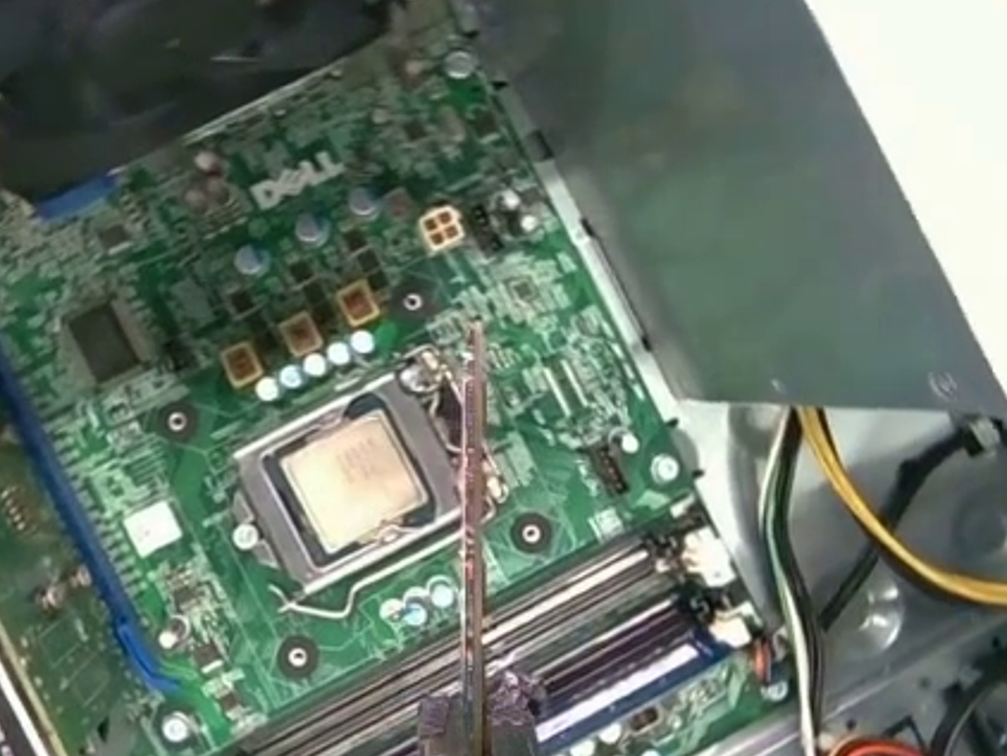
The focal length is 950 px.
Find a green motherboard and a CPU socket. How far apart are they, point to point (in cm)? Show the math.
Green motherboard: pixel (163, 394), depth ≈ 27.0 cm
CPU socket: pixel (349, 490), depth ≈ 26.5 cm
Offset in the image plane ≈ 6.0 cm
Depth offset = 27.0 − 26.5 = 0.5 cm
Straight-line distance = √(offset in the image plane² + depth offset²) = √(6.0² + 0.5²) = 6.0 cm
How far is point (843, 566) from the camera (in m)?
0.291
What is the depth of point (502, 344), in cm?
27.6
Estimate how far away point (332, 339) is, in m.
0.271
